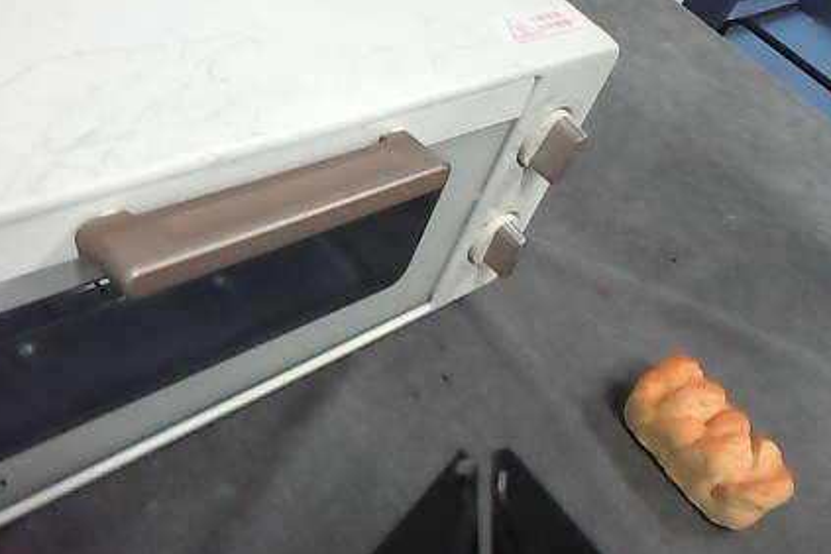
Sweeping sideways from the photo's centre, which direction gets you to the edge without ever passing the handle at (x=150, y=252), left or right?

right

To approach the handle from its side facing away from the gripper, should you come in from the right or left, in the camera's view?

left

